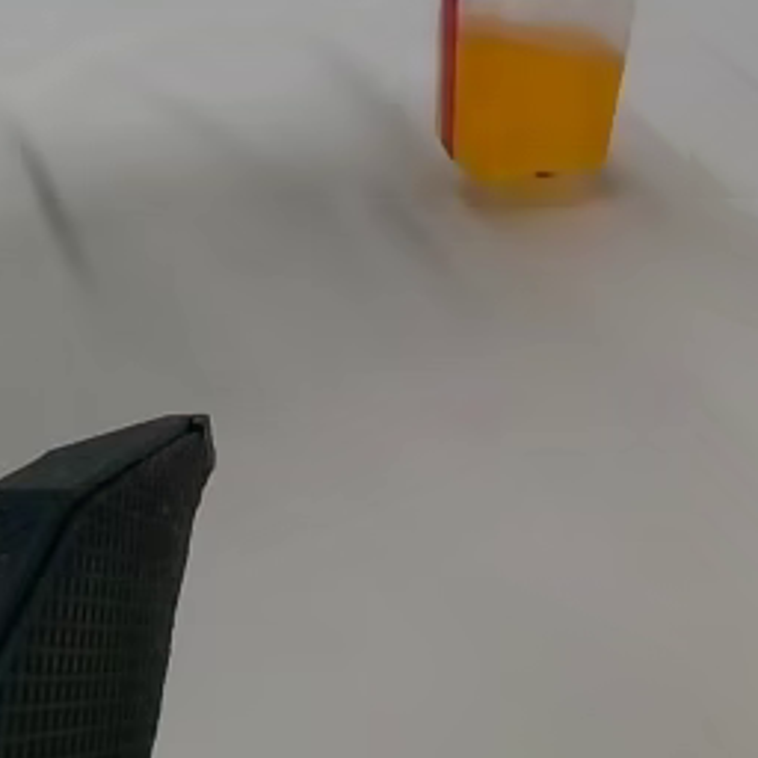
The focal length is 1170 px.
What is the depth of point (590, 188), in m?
0.42
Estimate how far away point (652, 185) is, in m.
0.42
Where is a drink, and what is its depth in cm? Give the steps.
Position in the image: (537, 87)
Endpoints: (453, 93), (611, 119)
Size in the image = √((611 - 453)² + (119 - 93)²) = 160 px
True size ≈ 5.6 cm
Depth = focal length × true size / size in the image = 1170 × 5.6 / 160 = 41.0 cm
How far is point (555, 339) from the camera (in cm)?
35.2
